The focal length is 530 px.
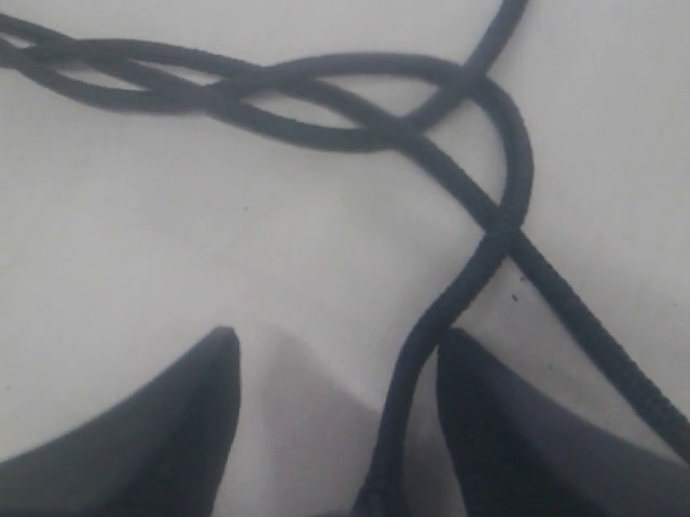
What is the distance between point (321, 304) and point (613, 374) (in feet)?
0.24

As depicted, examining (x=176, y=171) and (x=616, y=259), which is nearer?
(x=616, y=259)

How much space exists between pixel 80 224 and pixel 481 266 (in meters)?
0.12

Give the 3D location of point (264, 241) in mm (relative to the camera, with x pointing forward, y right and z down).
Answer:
(155, -23, 2)

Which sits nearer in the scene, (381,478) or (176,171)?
(381,478)

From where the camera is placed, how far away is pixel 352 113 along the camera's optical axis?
0.521ft

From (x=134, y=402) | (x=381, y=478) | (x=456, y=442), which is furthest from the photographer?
(x=381, y=478)

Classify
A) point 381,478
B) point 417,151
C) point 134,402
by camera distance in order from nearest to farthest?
point 134,402 → point 381,478 → point 417,151

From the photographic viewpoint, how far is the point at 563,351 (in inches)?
5.07

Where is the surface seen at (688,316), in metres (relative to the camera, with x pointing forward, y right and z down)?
(0.125, 0.081, 0.019)

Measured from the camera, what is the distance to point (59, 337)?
0.529ft

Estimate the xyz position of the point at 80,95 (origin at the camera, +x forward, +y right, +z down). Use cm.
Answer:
(18.4, -9.0, -4.8)

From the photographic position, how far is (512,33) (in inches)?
6.14

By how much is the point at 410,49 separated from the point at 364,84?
1.7cm

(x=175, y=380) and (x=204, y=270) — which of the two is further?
(x=204, y=270)

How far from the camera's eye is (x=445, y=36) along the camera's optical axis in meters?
0.16

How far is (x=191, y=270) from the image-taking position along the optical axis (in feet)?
0.52

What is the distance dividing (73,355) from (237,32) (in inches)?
4.51

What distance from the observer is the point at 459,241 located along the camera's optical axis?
142mm

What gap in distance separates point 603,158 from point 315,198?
78 millimetres

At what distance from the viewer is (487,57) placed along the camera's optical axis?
15.3 cm

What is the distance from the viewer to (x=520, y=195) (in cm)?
14.0
